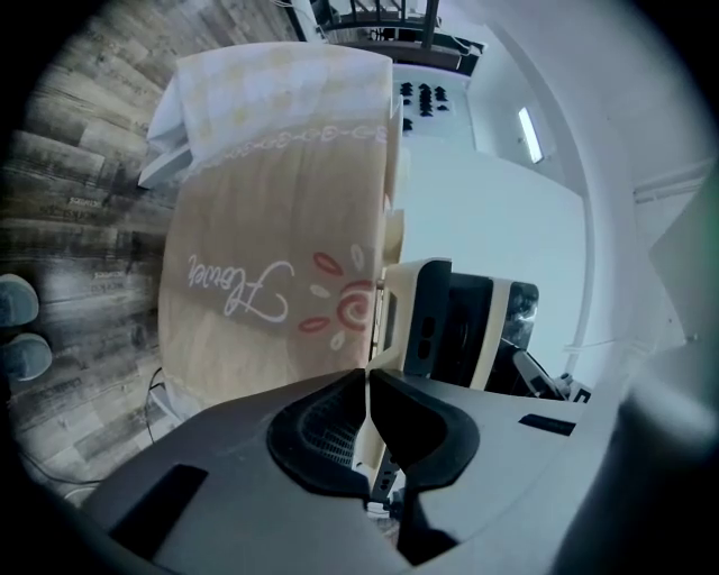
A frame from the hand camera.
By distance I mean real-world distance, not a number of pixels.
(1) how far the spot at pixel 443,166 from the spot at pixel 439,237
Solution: Best guess: 37 centimetres.
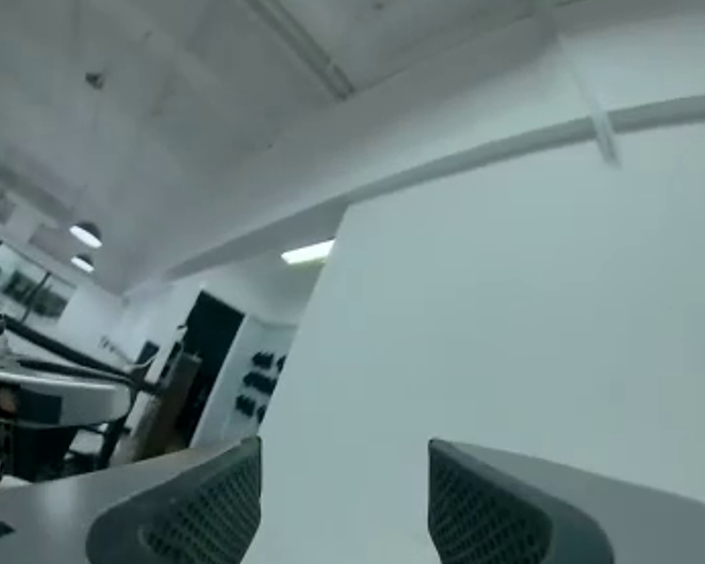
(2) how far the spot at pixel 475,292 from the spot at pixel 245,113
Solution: Best guess: 296 centimetres.
